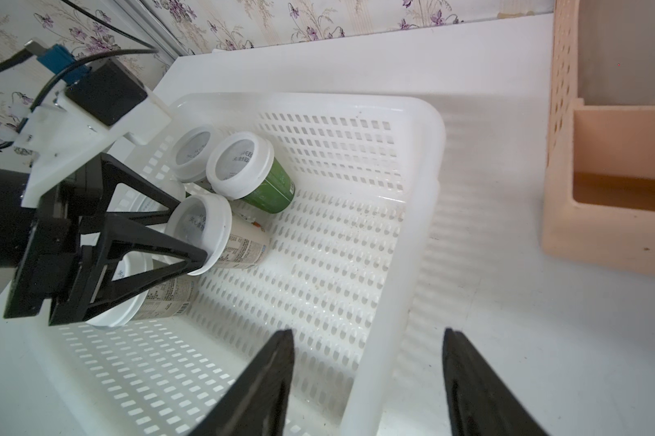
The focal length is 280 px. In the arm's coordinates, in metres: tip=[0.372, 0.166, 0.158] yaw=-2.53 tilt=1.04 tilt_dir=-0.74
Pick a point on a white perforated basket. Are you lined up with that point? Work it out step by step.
White perforated basket: pixel (139, 378)
Going straight down, the gripper lands at: (399, 352)
Offset right in the picture ≈ -0.213 m
Offset up in the picture ≈ -0.015 m
Picture right, in the arm's axes = (cos(yaw), sin(yaw)) = (cos(-2.53), sin(-2.53)) = (-0.819, -0.574)
Picture up, in the arm's axes = (-sin(yaw), cos(yaw)) = (0.574, -0.819)
Move = offset right · picture right + offset up · picture up = -0.213 · (-0.819, -0.574) + (-0.015) · (0.574, -0.819) = (0.166, 0.135) m
New position = tip + move = (0.372, 0.166) + (0.166, 0.135) = (0.538, 0.301) m
Distance to move = √(0.166² + 0.135²) = 0.214 m
Lined up (within 0.02 m)? 0.214 ≥ 0.02, so no
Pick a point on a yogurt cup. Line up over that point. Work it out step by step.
Yogurt cup: pixel (202, 223)
Going straight down, the gripper lands at: (399, 352)
Offset right in the picture ≈ -0.192 m
Offset up in the picture ≈ 0.103 m
Picture right, in the arm's axes = (cos(yaw), sin(yaw)) = (cos(-2.53), sin(-2.53)) = (-0.819, -0.574)
Picture up, in the arm's axes = (-sin(yaw), cos(yaw)) = (0.574, -0.819)
Move = offset right · picture right + offset up · picture up = -0.192 · (-0.819, -0.574) + 0.103 · (0.574, -0.819) = (0.216, 0.026) m
New position = tip + move = (0.372, 0.166) + (0.216, 0.026) = (0.588, 0.192) m
Distance to move = √(0.216² + 0.026²) = 0.218 m
Already lined up (within 0.02 m)? 0.218 ≥ 0.02, so no
